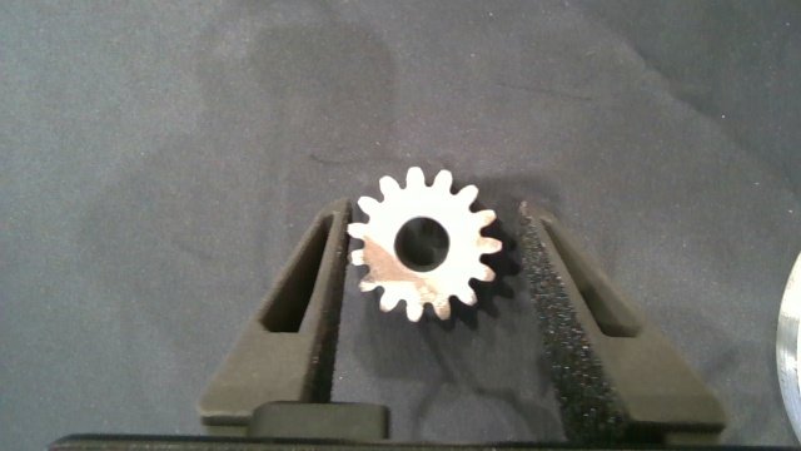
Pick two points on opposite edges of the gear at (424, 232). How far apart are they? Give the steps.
True size ≈ 3.6 cm
Edge pixels: (419, 168), (430, 302)
Size in the image = √((430 - 419)² + (302 - 168)²) = 134 px
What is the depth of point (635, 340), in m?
0.07
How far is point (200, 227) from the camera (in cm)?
14.1
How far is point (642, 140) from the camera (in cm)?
12.9
